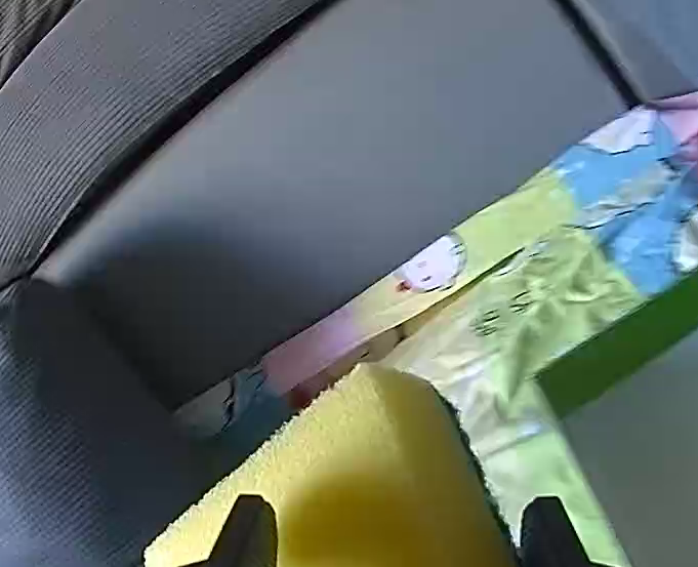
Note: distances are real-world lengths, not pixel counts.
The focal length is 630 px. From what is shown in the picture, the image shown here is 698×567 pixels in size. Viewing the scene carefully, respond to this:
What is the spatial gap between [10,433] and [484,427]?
436 mm

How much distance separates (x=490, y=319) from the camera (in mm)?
502

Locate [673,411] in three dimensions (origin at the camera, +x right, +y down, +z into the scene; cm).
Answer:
(16.4, 6.2, 28.3)

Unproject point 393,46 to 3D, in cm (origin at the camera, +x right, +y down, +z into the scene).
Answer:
(4.0, -23.3, 58.8)

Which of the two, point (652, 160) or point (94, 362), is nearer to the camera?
point (652, 160)

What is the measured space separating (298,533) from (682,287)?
0.229m

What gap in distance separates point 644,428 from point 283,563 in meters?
0.239

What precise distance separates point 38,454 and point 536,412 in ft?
1.446

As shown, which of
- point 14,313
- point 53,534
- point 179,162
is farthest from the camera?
point 179,162

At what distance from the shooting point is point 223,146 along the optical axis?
634 millimetres

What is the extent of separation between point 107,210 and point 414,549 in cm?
65.1

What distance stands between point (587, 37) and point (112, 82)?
474 millimetres

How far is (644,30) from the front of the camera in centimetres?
44.9

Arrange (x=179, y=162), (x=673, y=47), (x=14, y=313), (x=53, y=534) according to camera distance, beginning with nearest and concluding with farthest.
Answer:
(x=673, y=47) < (x=53, y=534) < (x=14, y=313) < (x=179, y=162)

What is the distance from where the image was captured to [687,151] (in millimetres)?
519

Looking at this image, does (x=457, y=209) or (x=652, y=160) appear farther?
(x=457, y=209)

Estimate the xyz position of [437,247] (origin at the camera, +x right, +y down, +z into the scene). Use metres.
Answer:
(0.083, -0.035, 0.596)

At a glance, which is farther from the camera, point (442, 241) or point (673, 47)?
point (442, 241)

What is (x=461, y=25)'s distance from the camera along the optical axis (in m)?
0.573

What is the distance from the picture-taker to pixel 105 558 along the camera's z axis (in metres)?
0.509

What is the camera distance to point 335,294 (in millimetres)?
644

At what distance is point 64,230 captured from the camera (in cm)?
69.1

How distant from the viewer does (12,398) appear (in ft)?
1.764
